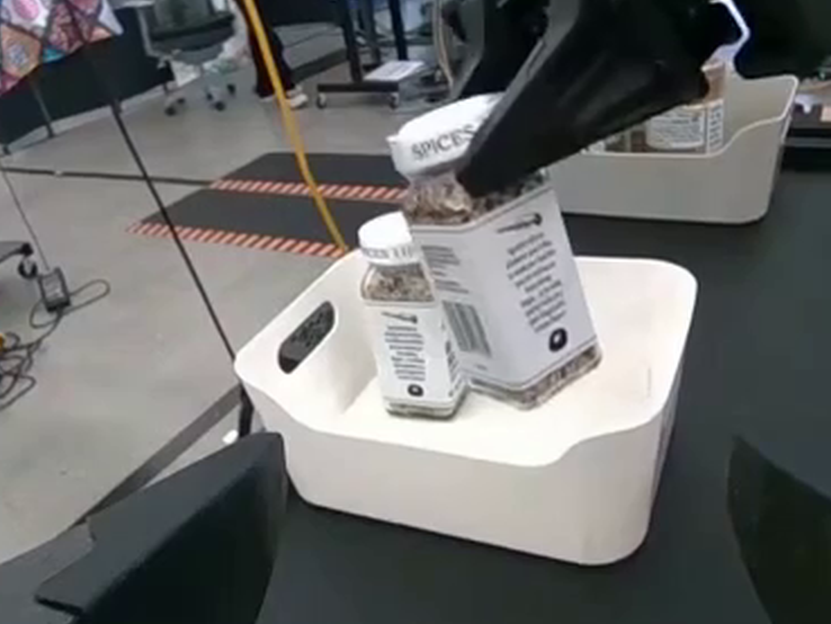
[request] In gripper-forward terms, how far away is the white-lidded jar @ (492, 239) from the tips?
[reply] 14.4 centimetres.
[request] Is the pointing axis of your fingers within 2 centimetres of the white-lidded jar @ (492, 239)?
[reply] Yes
